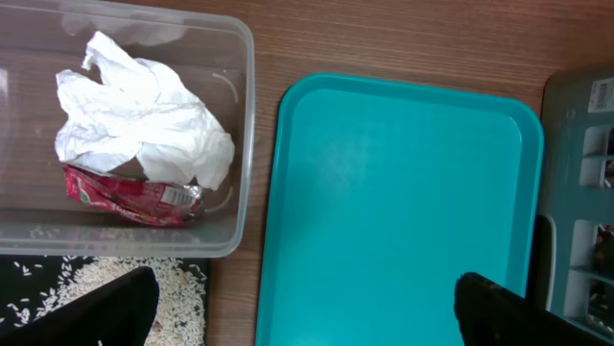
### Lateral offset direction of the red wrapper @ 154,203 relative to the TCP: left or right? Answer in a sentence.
Relative to the gripper, the red wrapper @ 154,203 is on the left.

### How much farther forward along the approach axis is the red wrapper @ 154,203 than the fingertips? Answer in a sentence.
The along-axis distance from the fingertips to the red wrapper @ 154,203 works out to 0.192 meters.

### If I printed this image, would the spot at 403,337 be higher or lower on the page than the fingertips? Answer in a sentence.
The spot at 403,337 is lower in the image.

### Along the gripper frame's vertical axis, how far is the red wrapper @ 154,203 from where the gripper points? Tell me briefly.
The gripper should go 0.089 meters down.

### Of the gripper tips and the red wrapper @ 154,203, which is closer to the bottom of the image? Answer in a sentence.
The gripper tips are nearer the bottom of the image than the red wrapper @ 154,203.

